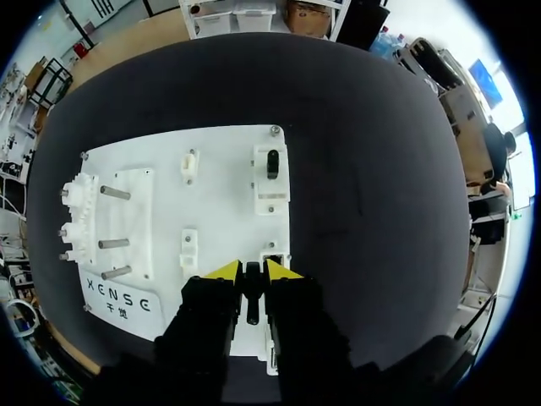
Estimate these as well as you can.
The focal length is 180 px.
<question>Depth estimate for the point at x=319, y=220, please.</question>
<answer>17 centimeters</answer>
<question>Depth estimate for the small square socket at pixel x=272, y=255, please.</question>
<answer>14 centimeters</answer>
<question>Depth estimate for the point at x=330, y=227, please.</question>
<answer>17 centimeters</answer>
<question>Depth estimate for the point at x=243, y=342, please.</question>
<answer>14 centimeters</answer>
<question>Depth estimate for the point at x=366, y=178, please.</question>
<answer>18 centimeters</answer>
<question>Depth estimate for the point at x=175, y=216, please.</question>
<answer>16 centimeters</answer>
